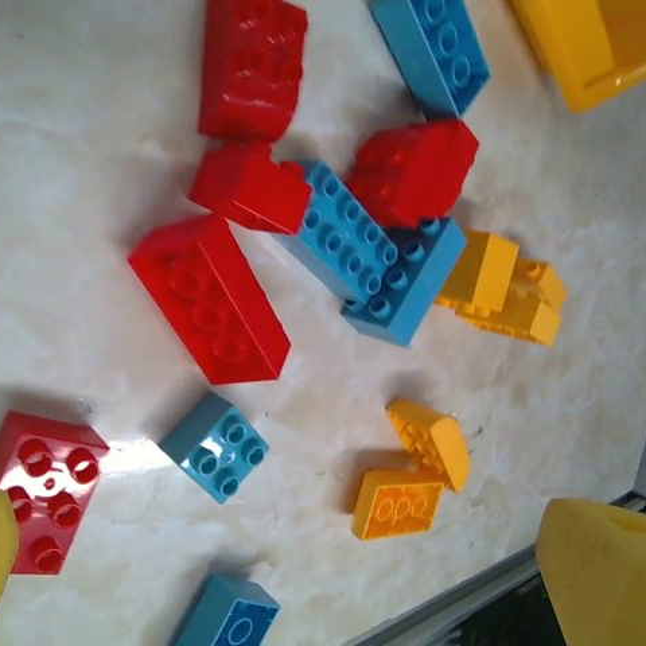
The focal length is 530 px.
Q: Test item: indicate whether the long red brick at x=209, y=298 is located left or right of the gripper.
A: left
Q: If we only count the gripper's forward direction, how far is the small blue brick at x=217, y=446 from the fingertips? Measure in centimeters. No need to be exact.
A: 10
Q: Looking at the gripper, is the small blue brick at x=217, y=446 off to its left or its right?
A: left
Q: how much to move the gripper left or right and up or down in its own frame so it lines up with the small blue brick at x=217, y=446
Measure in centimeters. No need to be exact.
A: left by 2 and down by 6
